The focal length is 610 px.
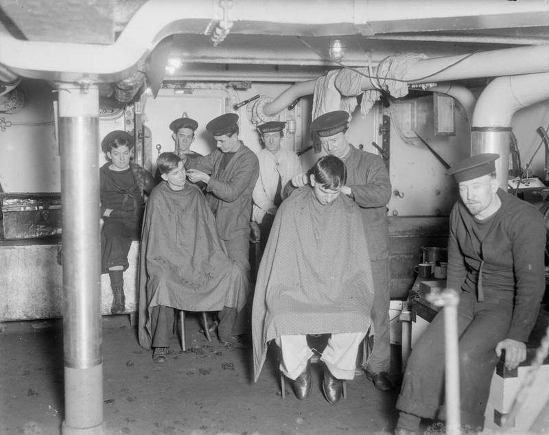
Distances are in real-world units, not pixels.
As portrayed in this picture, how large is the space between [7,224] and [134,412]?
2372 mm

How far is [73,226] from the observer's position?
2814 millimetres

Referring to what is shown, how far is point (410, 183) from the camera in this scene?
6.66m

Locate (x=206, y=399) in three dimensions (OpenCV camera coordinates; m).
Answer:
(-0.41, 1.09, 3.63)

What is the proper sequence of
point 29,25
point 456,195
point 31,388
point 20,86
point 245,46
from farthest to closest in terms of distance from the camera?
point 456,195 → point 20,86 → point 245,46 → point 31,388 → point 29,25

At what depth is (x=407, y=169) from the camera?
21.8 feet

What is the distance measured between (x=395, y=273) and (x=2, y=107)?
3872mm

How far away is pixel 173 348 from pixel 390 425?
6.20 ft

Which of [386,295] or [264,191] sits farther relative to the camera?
[264,191]

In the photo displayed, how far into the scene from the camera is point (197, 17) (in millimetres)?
2650

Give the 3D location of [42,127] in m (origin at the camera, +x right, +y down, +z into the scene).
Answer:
(-2.18, -0.84, 5.71)

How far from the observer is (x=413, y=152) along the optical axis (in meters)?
6.63

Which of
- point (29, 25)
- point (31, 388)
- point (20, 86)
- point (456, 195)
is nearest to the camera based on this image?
point (29, 25)

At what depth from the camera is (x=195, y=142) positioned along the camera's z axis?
19.8 feet

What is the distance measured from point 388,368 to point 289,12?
2.34m

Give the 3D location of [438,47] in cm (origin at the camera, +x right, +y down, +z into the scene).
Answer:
(128, -133, 475)

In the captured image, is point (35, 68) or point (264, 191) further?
point (264, 191)

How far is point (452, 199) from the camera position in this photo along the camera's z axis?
671cm

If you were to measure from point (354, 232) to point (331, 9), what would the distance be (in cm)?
141

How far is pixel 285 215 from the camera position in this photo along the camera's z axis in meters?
3.70

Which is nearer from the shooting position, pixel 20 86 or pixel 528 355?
pixel 528 355

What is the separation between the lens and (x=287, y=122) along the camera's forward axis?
6.23 m

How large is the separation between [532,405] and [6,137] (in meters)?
4.91
